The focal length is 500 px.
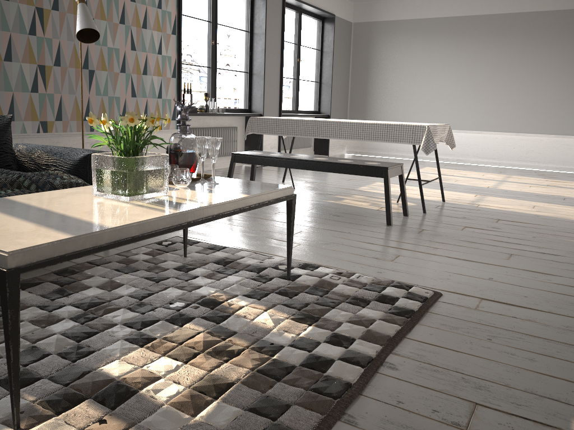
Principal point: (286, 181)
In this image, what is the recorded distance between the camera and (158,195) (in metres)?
2.04

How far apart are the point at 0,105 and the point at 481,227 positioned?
4.04m

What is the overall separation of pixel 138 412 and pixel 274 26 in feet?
22.2

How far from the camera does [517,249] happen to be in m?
3.32

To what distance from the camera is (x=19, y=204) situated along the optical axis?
70.9 inches

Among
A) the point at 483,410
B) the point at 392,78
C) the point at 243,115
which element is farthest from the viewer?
the point at 392,78

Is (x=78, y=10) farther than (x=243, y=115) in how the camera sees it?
No

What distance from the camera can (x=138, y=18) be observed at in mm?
5235

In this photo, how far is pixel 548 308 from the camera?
91.3 inches

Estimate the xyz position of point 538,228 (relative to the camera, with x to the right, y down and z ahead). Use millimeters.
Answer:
(2013, 381, 3972)

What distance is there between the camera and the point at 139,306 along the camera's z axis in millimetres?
2153

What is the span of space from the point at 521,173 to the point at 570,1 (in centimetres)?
294

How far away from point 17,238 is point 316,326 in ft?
3.78

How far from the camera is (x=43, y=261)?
1311 mm

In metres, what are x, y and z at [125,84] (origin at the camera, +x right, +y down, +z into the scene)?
(-1.69, -1.01, 5.19)

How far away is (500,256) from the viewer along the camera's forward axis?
10.3 ft

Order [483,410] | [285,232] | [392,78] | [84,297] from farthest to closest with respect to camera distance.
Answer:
1. [392,78]
2. [285,232]
3. [84,297]
4. [483,410]

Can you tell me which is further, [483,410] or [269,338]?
[269,338]

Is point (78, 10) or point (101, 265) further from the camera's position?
point (78, 10)

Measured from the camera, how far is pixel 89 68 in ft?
15.7

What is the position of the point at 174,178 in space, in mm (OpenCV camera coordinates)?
(-519, -10, 2292)

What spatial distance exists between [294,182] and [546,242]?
3.03 metres

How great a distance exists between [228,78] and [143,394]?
185 feet
